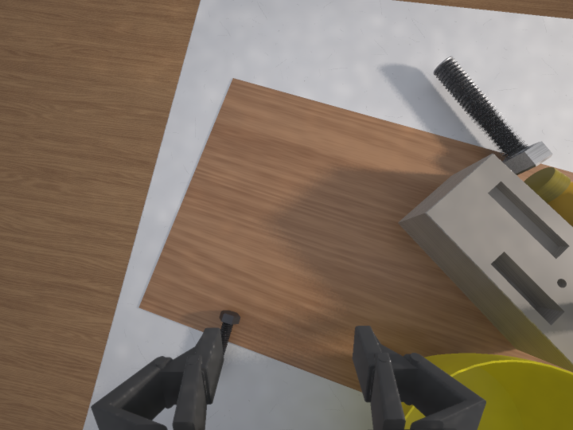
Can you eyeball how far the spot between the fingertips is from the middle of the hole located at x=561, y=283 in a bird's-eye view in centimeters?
18.9 centimetres

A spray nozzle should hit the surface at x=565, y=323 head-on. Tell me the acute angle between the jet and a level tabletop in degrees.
90°

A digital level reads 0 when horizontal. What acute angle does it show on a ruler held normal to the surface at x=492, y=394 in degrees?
90°

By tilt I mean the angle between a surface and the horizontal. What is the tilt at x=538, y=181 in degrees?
90°

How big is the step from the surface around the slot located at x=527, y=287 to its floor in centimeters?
2.0 centimetres

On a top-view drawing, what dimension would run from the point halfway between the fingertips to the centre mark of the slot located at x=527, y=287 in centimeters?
16.5 centimetres

